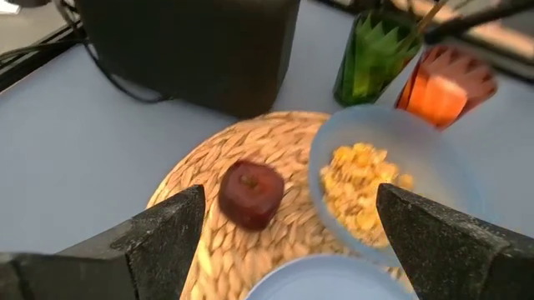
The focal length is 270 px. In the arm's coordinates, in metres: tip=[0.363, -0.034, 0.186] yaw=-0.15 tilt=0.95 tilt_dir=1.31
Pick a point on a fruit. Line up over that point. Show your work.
Fruit: at (251, 191)
Spot straight below the gripper: (251, 275)
Offset right in the picture ≈ -0.009 m
Offset up in the picture ≈ 0.053 m
Picture right, in the arm's axes = (cos(yaw), sin(yaw)) = (cos(-0.15), sin(-0.15)) = (0.989, -0.149)
Picture up, in the arm's axes = (-sin(yaw), cos(yaw)) = (0.149, 0.989)
Move = offset right · picture right + offset up · picture up = -0.009 · (0.989, -0.149) + 0.053 · (0.149, 0.989) = (-0.001, 0.054) m
Target = tip + move = (0.363, -0.034) + (-0.001, 0.054) = (0.362, 0.020) m
Length of the move = √((-0.001)² + 0.054²) = 0.054 m
Lined up before the move (within 0.02 m)? 0.054 ≥ 0.02, so no
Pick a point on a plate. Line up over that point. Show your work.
Plate: at (318, 277)
Spot straight below the gripper: (251, 275)
Offset right in the picture ≈ 0.058 m
Offset up in the picture ≈ -0.004 m
Picture right, in the arm's axes = (cos(yaw), sin(yaw)) = (cos(-0.15), sin(-0.15)) = (0.989, -0.149)
Picture up, in the arm's axes = (-sin(yaw), cos(yaw)) = (0.149, 0.989)
Move = offset right · picture right + offset up · picture up = 0.058 · (0.989, -0.149) + (-0.004) · (0.149, 0.989) = (0.057, -0.013) m
Target = tip + move = (0.363, -0.034) + (0.057, -0.013) = (0.420, -0.047) m
Length of the move = √(0.057² + (-0.013)²) = 0.058 m
Lined up before the move (within 0.02 m)? 0.058 ≥ 0.02, so no
